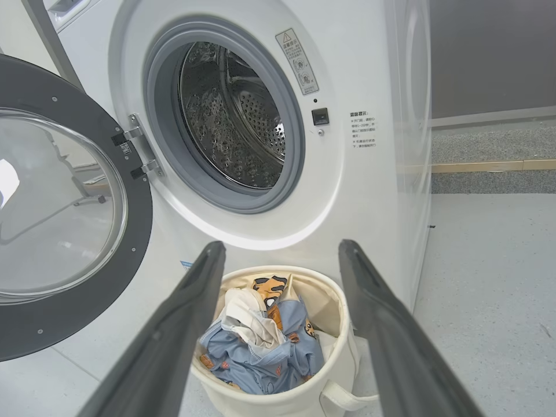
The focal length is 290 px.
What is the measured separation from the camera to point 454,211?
90.8cm

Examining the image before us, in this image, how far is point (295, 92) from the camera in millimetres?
404

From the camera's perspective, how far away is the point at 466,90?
1064 mm

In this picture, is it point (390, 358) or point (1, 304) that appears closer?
point (390, 358)

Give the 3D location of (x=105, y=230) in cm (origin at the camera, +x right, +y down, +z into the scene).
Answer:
(-33.1, 4.3, 54.6)

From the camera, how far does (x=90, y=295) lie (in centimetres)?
52.9

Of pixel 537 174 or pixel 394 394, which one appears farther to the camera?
pixel 537 174

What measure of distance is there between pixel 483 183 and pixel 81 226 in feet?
3.691

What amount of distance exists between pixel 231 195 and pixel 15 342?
0.437 meters

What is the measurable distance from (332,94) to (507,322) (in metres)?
0.583

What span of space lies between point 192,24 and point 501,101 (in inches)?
45.39

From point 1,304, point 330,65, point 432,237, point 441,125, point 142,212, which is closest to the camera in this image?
point 330,65

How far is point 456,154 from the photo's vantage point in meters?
0.966

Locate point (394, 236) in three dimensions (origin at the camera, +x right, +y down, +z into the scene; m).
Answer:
(0.176, 0.043, 0.432)

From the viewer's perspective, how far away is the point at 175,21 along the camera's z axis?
17.11 inches

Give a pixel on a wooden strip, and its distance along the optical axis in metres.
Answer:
(538, 165), 0.829 metres

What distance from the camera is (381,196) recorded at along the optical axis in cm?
40.7

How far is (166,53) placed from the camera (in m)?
0.473
